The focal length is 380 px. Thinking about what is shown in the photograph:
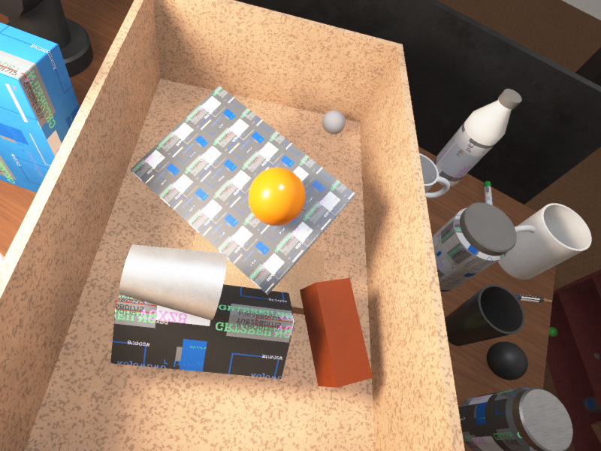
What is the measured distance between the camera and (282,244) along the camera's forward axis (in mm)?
465

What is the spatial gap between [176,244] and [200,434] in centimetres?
24.1

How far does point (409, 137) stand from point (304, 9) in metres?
0.525

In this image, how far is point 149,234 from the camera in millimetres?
532

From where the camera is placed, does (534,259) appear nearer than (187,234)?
No

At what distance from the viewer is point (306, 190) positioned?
0.482 metres

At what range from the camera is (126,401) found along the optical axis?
16.81 inches

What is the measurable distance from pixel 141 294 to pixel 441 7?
744 millimetres

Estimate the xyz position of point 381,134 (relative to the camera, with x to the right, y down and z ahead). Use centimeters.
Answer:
(13.1, -14.8, 61.8)

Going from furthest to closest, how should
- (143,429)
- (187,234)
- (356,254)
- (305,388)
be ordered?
(356,254), (187,234), (305,388), (143,429)

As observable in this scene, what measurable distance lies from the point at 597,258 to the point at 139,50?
243.2cm

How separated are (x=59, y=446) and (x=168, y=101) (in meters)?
0.518

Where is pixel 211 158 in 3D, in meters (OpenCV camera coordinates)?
(-0.116, -0.086, 0.496)

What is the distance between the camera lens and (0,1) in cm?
52.7

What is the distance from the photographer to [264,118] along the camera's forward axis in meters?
0.696

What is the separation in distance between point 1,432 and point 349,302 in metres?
0.361

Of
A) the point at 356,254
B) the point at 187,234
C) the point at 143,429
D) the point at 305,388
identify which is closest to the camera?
the point at 143,429

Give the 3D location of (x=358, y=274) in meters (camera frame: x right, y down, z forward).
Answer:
(0.088, 0.075, 0.578)

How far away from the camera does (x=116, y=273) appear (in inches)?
19.47

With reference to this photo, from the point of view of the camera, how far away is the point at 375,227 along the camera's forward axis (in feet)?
1.897

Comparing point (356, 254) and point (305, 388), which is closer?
point (305, 388)

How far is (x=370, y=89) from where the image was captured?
26.92 inches

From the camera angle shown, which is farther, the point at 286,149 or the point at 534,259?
the point at 534,259
